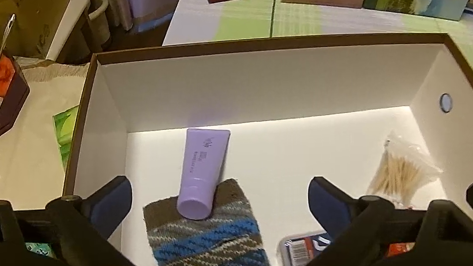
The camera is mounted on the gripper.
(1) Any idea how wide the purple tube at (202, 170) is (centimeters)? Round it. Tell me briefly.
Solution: The purple tube at (202, 170) measures 4 centimeters across.
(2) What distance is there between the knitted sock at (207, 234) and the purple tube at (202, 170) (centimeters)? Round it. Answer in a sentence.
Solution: Measured in 3D, the distance from the knitted sock at (207, 234) to the purple tube at (202, 170) is 6 centimeters.
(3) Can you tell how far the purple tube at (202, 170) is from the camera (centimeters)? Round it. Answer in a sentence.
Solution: Looking through the camera, the purple tube at (202, 170) is about 28 centimeters away.
